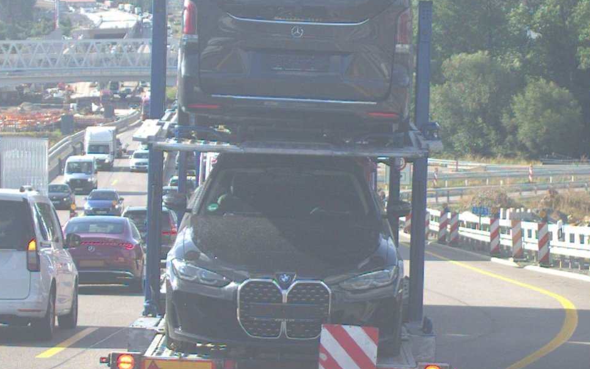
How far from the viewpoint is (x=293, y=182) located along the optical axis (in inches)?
681

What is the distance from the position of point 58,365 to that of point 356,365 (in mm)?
6610

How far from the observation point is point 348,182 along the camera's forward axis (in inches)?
683

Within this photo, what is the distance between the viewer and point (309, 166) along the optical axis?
644 inches

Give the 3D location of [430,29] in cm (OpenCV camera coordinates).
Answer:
(103, -117, 1595)

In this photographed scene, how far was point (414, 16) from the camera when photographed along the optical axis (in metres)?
15.9

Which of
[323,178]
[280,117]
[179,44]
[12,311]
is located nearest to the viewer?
[280,117]

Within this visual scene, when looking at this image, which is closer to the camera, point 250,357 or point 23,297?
point 250,357

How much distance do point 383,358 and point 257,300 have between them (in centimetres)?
101

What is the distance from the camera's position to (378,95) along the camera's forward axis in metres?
15.9

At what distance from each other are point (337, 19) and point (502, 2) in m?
1.30

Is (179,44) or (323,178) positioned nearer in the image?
(323,178)

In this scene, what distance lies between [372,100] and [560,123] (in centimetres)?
149

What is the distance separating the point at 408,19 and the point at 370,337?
2452 mm

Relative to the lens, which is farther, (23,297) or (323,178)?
(23,297)

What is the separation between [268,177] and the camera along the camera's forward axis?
17.2 m

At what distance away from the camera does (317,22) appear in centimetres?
1593

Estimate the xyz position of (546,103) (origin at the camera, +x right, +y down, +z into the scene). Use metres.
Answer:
(1.95, -0.62, 16.25)

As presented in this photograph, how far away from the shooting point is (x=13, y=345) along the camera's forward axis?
24516 mm

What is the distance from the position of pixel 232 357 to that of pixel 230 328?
57 centimetres

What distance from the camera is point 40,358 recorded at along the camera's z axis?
2224cm

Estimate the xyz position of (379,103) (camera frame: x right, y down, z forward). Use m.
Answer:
(0.64, -0.61, 15.96)

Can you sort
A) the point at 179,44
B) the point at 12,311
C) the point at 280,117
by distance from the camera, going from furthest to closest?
1. the point at 12,311
2. the point at 179,44
3. the point at 280,117
